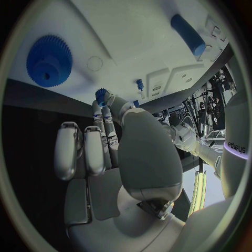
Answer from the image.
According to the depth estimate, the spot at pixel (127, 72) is 119 mm from the camera.
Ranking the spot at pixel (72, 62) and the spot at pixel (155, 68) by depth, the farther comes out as the spot at pixel (155, 68).
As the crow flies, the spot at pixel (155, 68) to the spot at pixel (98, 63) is 109 mm.
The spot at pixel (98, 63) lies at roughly 86 mm from the camera.
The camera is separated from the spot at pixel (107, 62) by 90 mm.
